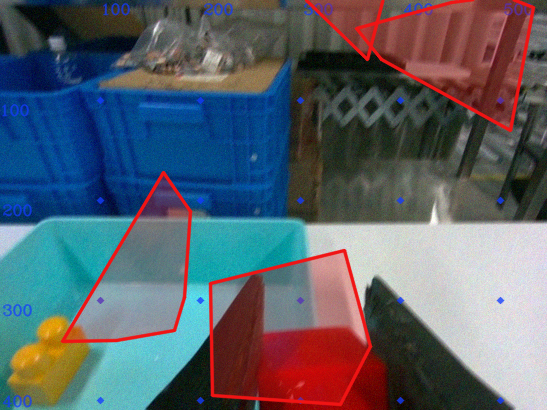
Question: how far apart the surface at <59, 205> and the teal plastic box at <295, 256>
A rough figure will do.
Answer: Around 469 millimeters, point to point.

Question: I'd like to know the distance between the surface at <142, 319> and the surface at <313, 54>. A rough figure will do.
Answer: Approximately 1563 millimeters.

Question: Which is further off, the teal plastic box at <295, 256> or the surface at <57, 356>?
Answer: I'd go with the teal plastic box at <295, 256>.

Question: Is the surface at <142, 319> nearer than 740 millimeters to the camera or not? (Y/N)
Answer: Y.

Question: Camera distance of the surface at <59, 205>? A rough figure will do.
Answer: 625 millimeters, roughly.

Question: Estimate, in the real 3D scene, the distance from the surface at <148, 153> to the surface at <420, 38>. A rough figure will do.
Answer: Just about 1862 millimeters.

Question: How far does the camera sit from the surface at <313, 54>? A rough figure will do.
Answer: Maybe 1646 millimeters.

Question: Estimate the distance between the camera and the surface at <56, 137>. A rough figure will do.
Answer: The surface at <56, 137> sits about 562 millimeters away.

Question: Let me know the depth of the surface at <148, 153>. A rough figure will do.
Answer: It's about 604 millimeters away.

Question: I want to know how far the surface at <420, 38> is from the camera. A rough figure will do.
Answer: The depth is 1894 millimeters.

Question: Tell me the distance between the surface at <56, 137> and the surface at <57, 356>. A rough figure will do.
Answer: The distance is about 388 millimeters.

